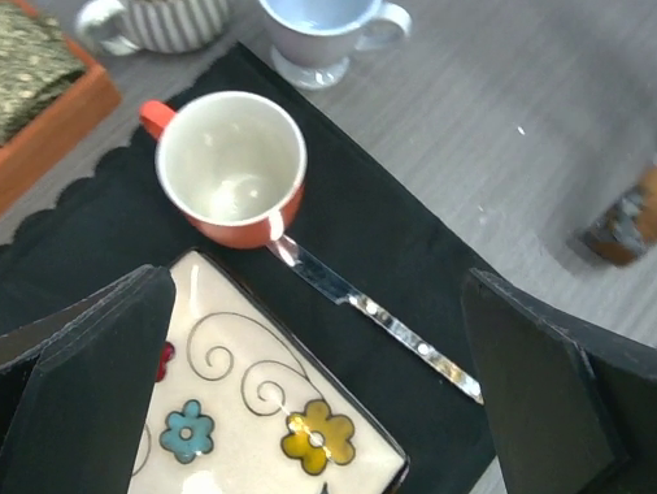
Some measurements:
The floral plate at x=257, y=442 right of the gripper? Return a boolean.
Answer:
false
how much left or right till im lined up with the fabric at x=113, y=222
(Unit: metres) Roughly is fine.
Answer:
0.15m left
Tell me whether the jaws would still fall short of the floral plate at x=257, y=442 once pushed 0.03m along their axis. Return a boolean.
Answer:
false
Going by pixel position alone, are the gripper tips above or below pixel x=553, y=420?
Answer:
above
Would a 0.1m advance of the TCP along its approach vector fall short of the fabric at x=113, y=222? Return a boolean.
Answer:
true
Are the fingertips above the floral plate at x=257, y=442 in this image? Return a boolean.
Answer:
true
